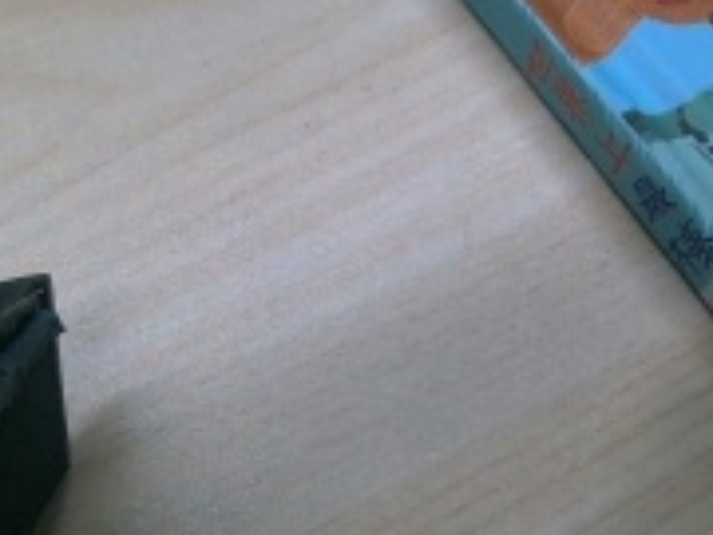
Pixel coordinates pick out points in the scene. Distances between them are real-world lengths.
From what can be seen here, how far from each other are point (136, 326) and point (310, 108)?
0.040m

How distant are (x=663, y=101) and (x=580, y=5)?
0.064 ft

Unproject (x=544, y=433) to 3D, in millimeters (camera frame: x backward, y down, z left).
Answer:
(-104, 20, -23)

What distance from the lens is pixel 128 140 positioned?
12.3 centimetres

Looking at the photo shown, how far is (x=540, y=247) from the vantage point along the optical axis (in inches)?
4.56

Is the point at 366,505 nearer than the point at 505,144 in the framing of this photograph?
Yes

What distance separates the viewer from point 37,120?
12.4 centimetres

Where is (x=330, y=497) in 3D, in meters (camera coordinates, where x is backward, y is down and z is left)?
(-0.100, 0.027, 0.003)

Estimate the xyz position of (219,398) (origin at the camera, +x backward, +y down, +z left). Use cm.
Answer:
(-10.6, 1.6, 1.7)

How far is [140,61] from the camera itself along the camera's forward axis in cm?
13.0

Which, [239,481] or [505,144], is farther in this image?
[505,144]

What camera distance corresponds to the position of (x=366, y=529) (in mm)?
99

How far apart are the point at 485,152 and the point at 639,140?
21mm

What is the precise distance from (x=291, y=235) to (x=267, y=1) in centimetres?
4.2

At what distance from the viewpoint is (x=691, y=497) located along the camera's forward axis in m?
0.101

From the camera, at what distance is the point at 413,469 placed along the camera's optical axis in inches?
4.01

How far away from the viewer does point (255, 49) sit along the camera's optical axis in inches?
5.14

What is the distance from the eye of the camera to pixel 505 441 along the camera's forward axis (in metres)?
0.104

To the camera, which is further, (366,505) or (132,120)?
(132,120)

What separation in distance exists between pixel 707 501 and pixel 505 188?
0.156 feet

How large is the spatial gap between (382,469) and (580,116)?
5.7 centimetres
